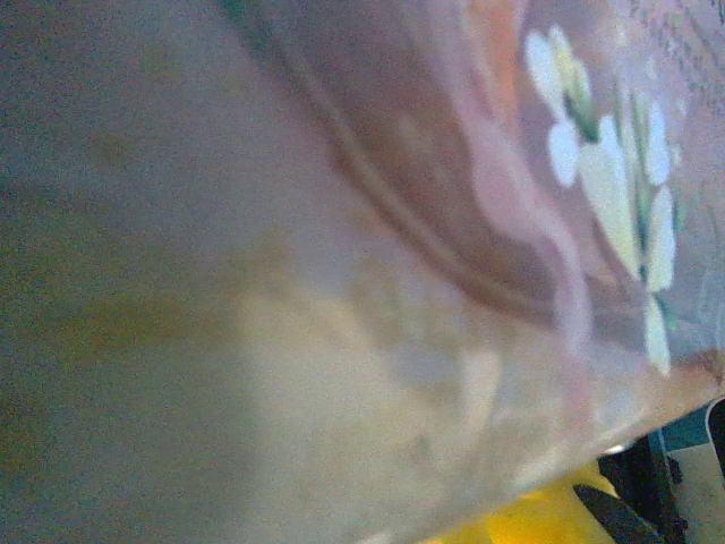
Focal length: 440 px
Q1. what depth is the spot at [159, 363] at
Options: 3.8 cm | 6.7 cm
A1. 3.8 cm

